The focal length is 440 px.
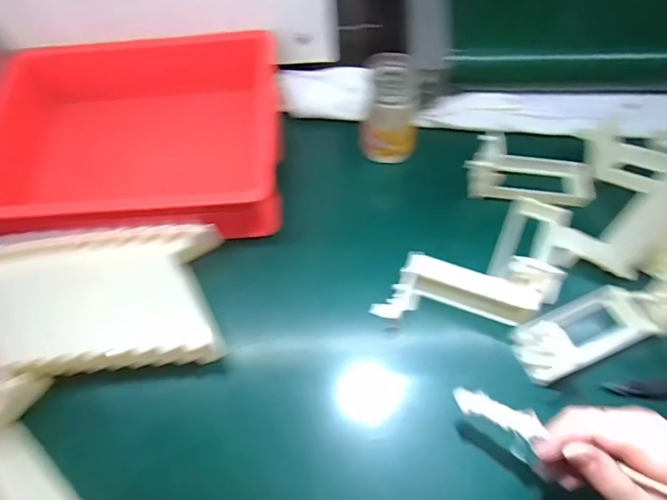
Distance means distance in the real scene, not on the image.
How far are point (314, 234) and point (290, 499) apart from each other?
0.325 meters

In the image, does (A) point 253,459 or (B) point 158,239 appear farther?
(A) point 253,459

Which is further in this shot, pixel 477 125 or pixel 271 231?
pixel 477 125

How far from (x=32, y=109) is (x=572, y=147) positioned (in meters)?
0.641

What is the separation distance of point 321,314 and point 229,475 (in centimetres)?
21.9

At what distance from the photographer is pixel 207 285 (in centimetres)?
55.0

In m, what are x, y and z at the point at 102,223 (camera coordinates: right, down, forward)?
(-0.255, -0.029, 0.487)

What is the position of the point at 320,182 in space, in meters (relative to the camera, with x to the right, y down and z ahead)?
(-0.017, -0.091, 0.593)

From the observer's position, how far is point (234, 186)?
1.599 feet

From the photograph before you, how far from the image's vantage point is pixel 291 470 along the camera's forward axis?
531 mm

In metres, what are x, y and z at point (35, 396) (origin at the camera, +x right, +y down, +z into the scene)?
(-0.288, 0.142, 0.426)

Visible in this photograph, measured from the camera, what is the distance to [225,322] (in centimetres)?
55.3

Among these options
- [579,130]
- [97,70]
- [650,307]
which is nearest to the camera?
[650,307]

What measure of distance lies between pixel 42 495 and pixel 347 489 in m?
0.315

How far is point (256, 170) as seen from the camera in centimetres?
48.7

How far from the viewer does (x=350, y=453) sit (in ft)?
1.796

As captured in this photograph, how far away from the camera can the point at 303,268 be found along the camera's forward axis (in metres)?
0.595

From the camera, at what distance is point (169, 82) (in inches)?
22.50

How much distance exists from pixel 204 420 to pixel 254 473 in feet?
0.282

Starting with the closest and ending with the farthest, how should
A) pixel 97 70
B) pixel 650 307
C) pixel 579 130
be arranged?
pixel 650 307 < pixel 579 130 < pixel 97 70

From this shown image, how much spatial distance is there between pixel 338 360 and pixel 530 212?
30.2 centimetres

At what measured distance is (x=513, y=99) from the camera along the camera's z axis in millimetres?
551
